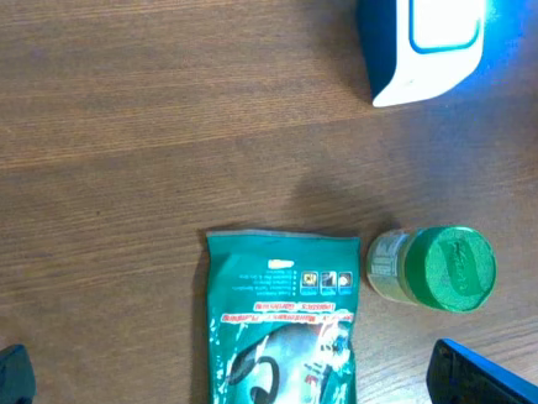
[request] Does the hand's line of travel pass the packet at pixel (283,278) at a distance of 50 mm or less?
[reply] no
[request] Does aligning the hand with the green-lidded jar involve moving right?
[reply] yes
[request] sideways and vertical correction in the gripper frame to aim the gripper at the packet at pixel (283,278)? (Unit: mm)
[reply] Shift 42 mm to the right and 120 mm down.
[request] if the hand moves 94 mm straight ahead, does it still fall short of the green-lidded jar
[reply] yes
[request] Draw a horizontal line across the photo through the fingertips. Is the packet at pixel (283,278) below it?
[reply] No.
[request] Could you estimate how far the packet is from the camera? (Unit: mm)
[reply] 340 mm, roughly.
